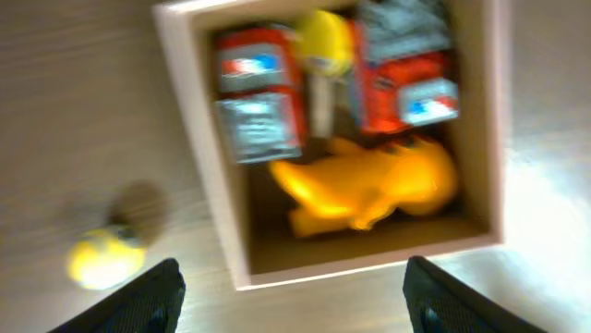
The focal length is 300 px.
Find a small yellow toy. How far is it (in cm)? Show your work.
Position in the image: (349, 189)
Opposite edges: (295, 198), (451, 158)
Size in pixels = √((451 - 295)² + (198 - 158)²) = 161 px
Physical size ≈ 12.9 cm
Distance = focal length · physical size / size in pixels = 300 · 12.9 / 161 = 24.0 cm
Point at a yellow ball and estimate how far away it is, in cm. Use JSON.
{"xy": [105, 258], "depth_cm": 26.5}
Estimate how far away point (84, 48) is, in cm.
27.1
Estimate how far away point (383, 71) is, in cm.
21.2
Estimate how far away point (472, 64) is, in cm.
19.5
